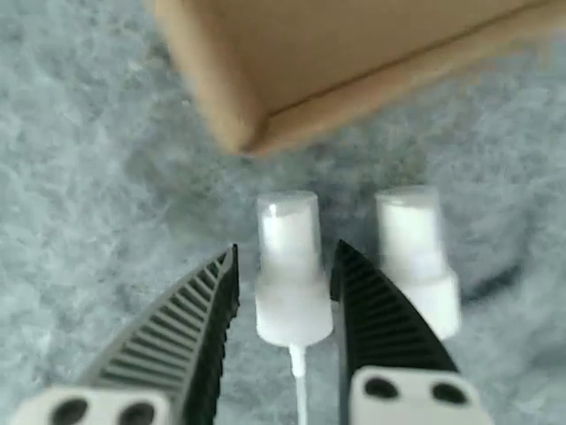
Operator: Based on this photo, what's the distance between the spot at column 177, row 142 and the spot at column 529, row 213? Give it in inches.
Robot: 4.6 inches.
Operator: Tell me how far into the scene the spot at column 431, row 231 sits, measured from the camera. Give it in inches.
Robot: 4.7 inches.
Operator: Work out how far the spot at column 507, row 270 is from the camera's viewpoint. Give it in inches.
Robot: 5.4 inches.
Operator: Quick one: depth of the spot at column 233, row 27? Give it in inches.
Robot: 4.7 inches.
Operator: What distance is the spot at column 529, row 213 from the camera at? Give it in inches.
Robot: 5.2 inches.
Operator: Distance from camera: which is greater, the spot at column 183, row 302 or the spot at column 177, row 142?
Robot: The spot at column 177, row 142.
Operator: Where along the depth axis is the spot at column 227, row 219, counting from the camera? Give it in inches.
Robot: 5.3 inches.
